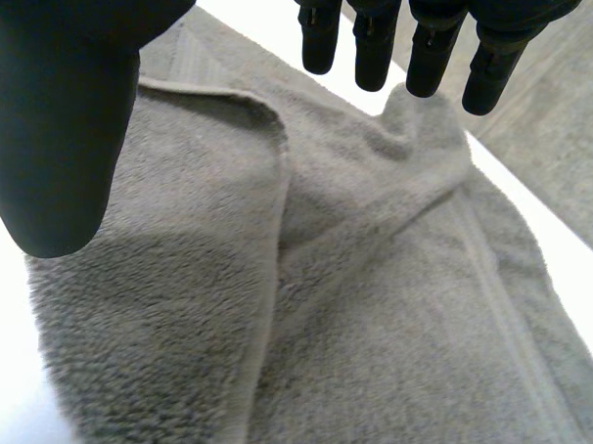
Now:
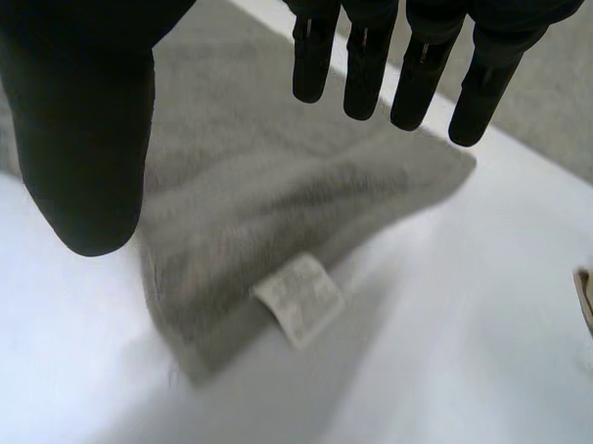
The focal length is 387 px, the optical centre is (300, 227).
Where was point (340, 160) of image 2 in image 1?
[458, 256]
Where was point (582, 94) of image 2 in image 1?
out of view
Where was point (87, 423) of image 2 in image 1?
out of view
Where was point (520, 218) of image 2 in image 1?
out of view
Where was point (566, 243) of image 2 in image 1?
out of view
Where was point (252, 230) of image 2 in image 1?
[359, 312]
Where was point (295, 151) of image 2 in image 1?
[414, 230]
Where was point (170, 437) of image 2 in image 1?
out of view
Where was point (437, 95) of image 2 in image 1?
[549, 212]
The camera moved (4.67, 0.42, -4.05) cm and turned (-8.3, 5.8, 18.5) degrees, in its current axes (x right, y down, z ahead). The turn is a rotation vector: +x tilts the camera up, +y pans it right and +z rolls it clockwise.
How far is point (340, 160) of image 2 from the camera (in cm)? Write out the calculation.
Match in image 1: (458, 256)
Lens distortion: small
Corrected for the turn = (458, 256) rotated by (8.3, -5.8, -18.5) degrees = (408, 157)
Shift in x = 408 - 340 = 68 px
Pixels from centre = 408 - 300 = 108 px
Depth = (focal length * move right - pixels from centre * move ahead) / shift = (387 * 4.67 - 108 * (-4.05)) / 68 = (1807.29 - (-437.4)) / 68 = 2244.69 / 68 = 33.0 cm
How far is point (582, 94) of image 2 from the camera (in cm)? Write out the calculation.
Match in image 1: out of view, so can't triangulate
Estimated depth: about 50.1 cm
